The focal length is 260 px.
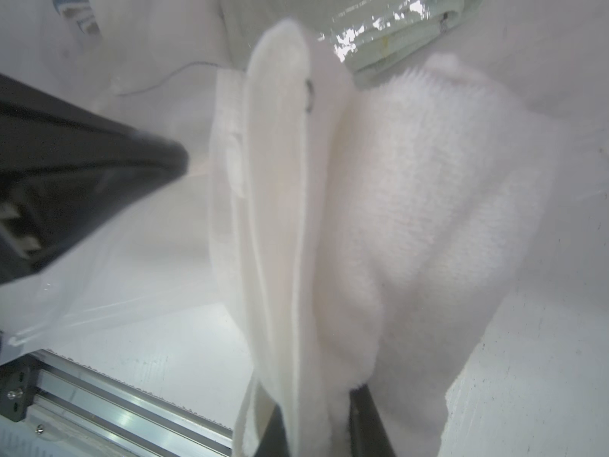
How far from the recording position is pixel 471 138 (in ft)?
0.233

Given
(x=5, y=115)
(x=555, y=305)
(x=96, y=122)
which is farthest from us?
(x=555, y=305)

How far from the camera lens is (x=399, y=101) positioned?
0.227 ft

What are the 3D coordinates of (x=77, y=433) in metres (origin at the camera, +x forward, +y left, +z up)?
(0.280, 0.260, -0.218)

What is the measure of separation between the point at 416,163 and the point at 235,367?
9.52 inches

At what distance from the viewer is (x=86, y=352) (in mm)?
283

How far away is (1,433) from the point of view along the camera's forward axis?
301mm

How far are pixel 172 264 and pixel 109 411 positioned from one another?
6.80 inches

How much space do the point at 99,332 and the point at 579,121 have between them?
484mm

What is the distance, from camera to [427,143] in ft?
0.228

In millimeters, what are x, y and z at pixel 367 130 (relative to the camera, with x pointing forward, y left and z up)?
(70, -17, 25)

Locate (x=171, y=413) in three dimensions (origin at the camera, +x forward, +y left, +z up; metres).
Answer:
(0.253, 0.136, -0.175)

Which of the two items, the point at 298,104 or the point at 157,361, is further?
the point at 157,361

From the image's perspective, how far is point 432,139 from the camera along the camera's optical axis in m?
0.069

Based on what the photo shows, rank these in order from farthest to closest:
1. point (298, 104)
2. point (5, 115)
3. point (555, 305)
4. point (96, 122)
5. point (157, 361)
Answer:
point (157, 361), point (555, 305), point (96, 122), point (5, 115), point (298, 104)

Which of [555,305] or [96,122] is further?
[555,305]

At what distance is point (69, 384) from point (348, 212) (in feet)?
1.304

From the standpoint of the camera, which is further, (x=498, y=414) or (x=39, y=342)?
(x=39, y=342)

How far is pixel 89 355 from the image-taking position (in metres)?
0.282

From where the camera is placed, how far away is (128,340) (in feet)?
0.888

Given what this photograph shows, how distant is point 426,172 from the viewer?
7.0 cm

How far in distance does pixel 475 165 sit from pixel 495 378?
0.677ft

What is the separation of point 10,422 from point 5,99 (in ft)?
1.391
